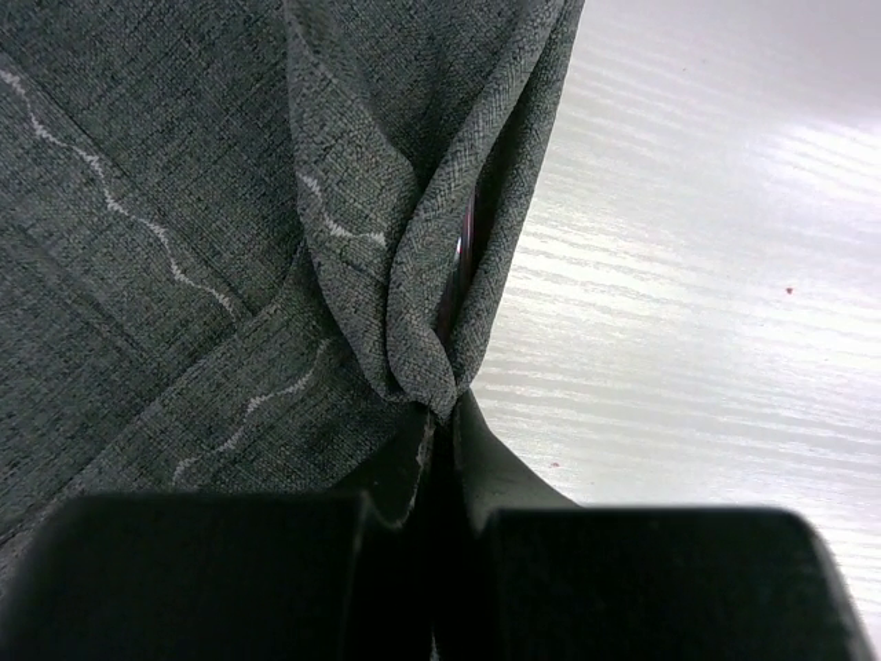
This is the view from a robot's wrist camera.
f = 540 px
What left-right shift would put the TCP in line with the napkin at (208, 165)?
Estimate: 6.1cm to the left.
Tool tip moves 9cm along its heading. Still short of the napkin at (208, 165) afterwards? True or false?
False
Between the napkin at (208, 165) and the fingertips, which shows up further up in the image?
The napkin at (208, 165) is further up in the image.
